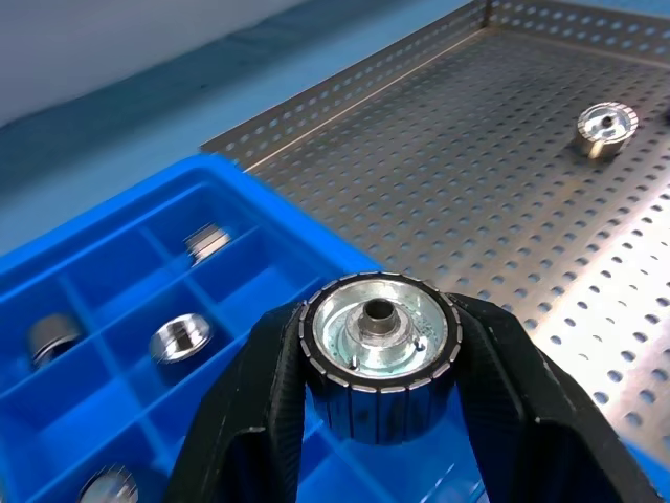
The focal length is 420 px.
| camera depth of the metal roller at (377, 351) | 8.6 cm |
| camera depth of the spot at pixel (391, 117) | 41.4 cm |
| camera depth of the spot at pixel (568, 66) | 43.9 cm |
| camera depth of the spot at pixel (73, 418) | 22.1 cm |
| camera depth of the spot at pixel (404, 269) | 28.1 cm |
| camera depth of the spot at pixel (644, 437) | 19.8 cm |
